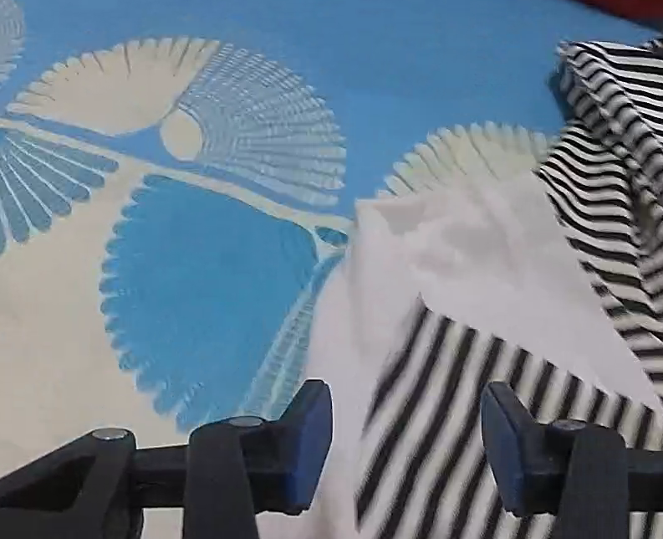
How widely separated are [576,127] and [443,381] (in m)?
0.264

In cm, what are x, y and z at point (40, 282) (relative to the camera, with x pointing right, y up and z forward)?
(-17.4, -0.9, 34.2)

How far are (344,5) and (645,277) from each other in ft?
1.244

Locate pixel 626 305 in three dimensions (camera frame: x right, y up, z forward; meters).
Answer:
(0.180, -0.023, 0.350)

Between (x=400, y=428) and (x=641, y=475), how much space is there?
217 millimetres

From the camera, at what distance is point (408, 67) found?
19.84 inches

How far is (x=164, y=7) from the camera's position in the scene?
0.537 metres

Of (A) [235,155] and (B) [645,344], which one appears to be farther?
(A) [235,155]

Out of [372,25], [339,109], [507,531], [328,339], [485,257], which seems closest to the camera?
[507,531]

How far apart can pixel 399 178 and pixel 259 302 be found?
13.7 cm

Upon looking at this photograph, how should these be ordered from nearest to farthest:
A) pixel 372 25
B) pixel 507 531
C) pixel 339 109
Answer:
1. pixel 507 531
2. pixel 339 109
3. pixel 372 25

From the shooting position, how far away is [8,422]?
0.286 metres

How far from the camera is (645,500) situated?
85 millimetres

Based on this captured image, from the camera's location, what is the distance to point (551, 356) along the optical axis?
1.074ft

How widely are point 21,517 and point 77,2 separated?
588 mm

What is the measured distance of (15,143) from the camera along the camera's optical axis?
16.16 inches

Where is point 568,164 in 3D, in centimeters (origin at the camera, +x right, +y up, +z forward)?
(17.1, 7.6, 42.3)

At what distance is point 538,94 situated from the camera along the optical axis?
1.643 feet

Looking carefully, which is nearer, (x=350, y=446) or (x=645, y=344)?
(x=350, y=446)

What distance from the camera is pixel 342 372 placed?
0.992 feet

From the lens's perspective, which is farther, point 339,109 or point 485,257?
point 339,109

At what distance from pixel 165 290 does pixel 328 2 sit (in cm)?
35.6

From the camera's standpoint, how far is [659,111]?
46.5cm
